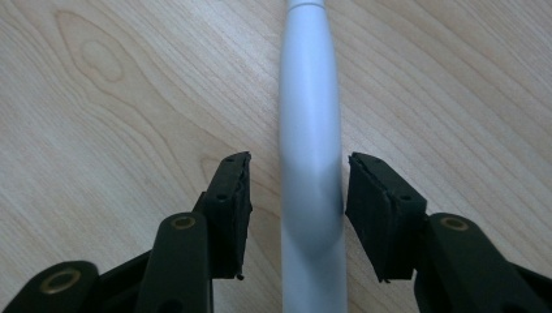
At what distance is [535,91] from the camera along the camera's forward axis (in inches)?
4.85

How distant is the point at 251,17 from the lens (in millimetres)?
129

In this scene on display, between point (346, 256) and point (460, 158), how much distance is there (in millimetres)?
66

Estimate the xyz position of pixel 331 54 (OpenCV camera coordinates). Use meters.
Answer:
(0.020, -0.037, 0.102)

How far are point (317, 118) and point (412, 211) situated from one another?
0.040 m

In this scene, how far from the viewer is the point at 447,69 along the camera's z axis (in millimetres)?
125

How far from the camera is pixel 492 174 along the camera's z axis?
123mm

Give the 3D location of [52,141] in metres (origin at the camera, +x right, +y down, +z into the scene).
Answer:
(-0.104, -0.007, 0.131)

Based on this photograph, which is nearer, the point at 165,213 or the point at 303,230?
the point at 303,230

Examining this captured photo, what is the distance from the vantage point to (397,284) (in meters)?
0.122

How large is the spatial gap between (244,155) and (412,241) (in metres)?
0.056

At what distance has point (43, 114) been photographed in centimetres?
13.2

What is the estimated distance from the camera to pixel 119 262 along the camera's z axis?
12.7 cm

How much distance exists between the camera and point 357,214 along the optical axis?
8.9 cm

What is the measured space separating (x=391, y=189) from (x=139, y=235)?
0.359 ft

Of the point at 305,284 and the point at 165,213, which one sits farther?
the point at 165,213

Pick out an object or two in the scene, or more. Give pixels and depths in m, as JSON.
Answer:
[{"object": "slim white plastic electric toothbrush", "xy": [311, 150], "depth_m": 0.091}]
